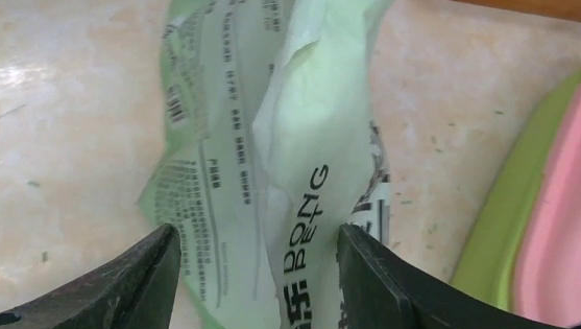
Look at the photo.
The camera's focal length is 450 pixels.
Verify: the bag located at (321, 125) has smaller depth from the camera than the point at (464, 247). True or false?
true
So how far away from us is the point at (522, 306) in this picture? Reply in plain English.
Looks like 290 mm.
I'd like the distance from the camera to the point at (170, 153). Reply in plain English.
It's 295 mm away.
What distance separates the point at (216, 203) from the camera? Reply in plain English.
The point at (216, 203) sits about 241 mm away.
